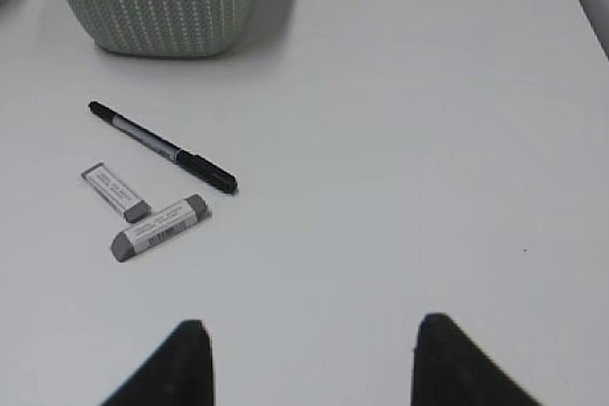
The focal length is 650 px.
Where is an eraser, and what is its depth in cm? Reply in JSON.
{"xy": [183, 214], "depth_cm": 41.8}
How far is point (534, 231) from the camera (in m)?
0.42
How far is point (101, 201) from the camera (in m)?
0.44
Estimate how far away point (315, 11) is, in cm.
56.7
